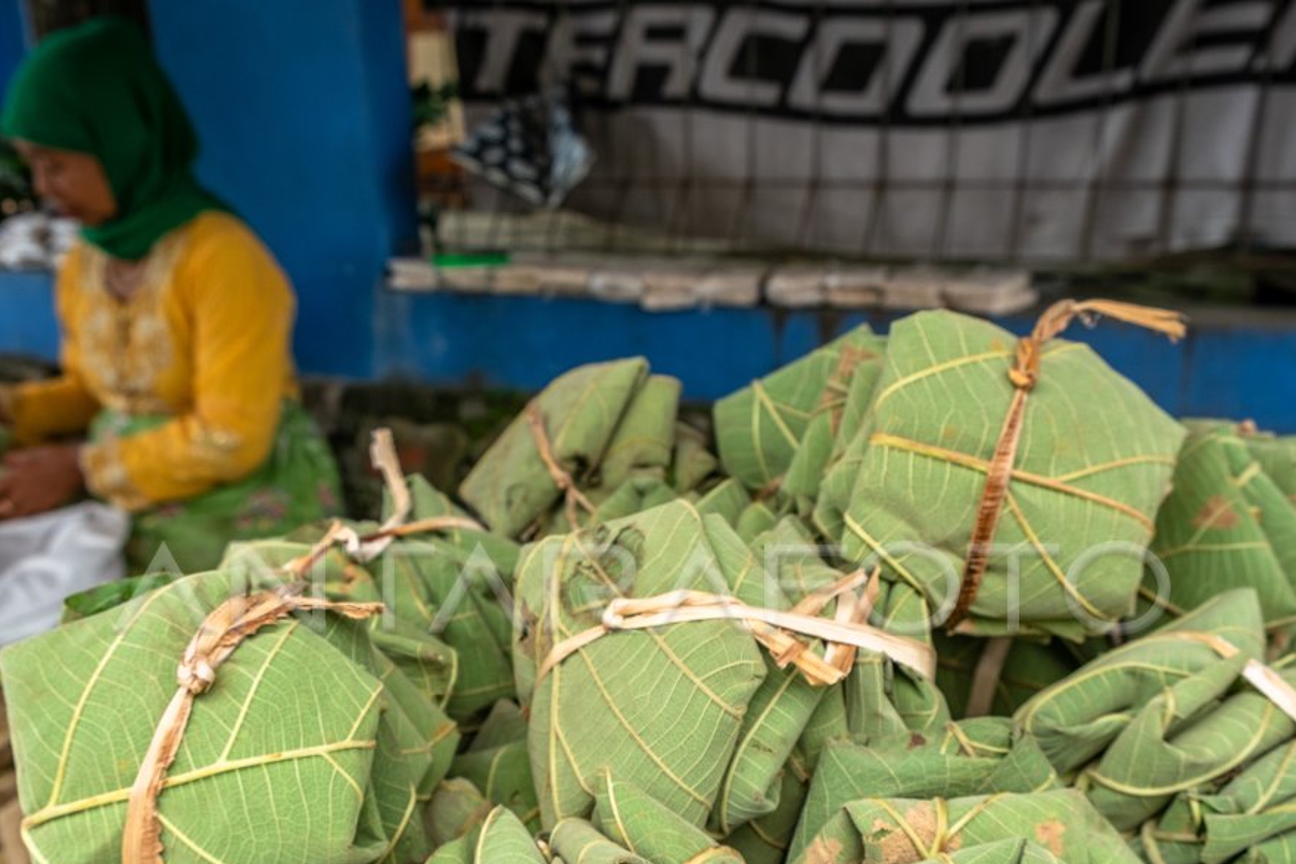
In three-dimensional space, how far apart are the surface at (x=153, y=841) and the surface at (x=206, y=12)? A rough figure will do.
~7 feet
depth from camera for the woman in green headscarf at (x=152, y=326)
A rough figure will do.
Estimated at 7 feet.
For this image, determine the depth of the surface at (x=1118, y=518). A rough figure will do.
Looks like 4 feet.
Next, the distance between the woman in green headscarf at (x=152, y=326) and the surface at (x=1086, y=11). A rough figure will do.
Just about 5 feet.
